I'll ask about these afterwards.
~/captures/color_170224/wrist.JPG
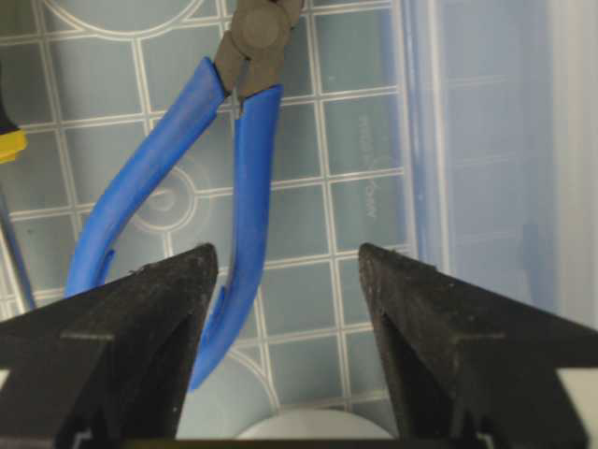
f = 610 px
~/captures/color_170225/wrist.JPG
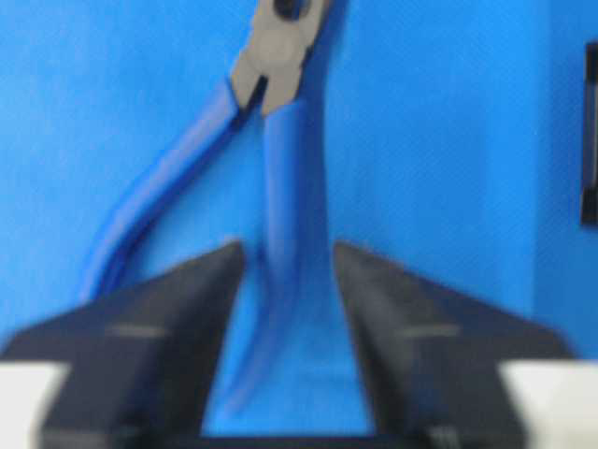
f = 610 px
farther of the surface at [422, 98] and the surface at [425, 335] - The surface at [422, 98]
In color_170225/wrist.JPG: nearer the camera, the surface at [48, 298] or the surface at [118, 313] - The surface at [118, 313]
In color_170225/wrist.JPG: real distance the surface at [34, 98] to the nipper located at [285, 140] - 0.07 m
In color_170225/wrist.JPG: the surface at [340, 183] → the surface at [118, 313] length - 0.08 m
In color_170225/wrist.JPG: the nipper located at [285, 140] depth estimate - 0.15 m
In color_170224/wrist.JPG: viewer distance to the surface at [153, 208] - 0.19 m
